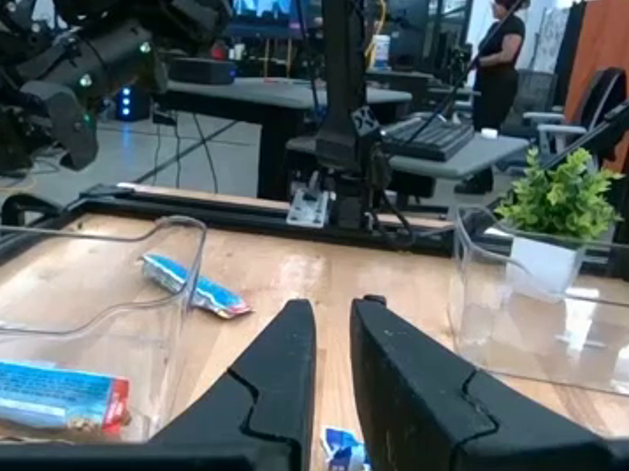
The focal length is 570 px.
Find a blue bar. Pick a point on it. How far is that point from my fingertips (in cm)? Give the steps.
Where the fingertips would meet: at (327, 316), depth ≈ 11.0 cm
Blue bar: at (34, 392), depth ≈ 36.0 cm
Forward = object depth − fingertip depth = 36.0 − 11.0 = 25.0 cm
Right of the fingertips ≈ -16.3 cm
Down from the fingertips ≈ 9.3 cm
Distance = √(forward² + right² + down²) = √(25.0² + (-16.3)² + 9.3²) = 31.3 cm
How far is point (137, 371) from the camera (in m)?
0.363
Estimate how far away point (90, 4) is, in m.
0.414
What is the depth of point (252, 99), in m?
1.218
